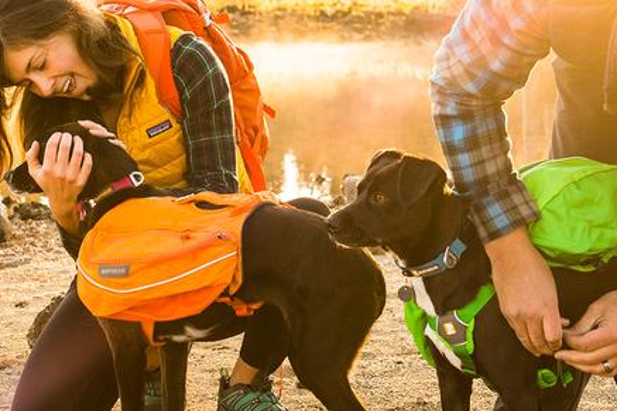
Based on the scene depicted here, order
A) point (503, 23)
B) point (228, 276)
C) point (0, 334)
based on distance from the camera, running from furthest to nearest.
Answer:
point (0, 334), point (228, 276), point (503, 23)

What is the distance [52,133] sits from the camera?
11.9ft

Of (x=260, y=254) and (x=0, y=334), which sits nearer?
(x=260, y=254)

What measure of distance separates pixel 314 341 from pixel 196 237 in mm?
495

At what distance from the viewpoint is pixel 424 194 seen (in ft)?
10.5

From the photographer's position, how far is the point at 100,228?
355cm

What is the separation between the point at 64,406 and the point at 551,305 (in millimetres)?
1791

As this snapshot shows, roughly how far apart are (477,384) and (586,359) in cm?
178

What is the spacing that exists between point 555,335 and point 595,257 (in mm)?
290

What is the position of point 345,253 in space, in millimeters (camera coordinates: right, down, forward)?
(116, 153, 3520)

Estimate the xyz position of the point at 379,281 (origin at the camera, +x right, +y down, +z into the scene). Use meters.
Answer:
(0.23, 0.25, 3.57)

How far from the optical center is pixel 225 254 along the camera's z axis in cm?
341

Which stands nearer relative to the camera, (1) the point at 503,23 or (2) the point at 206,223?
(1) the point at 503,23

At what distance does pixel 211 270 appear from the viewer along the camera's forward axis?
3390 mm

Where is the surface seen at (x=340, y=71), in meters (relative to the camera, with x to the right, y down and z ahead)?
(0.60, -2.48, 20.05)

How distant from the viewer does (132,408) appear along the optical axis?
367cm

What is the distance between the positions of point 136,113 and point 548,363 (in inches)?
70.0

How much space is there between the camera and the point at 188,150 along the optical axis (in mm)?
4128

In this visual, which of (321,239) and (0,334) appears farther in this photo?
(0,334)

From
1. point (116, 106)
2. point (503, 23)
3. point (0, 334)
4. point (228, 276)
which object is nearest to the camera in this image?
point (503, 23)

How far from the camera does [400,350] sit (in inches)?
201

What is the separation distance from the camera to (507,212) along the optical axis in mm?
2998

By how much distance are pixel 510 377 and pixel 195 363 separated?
7.19ft
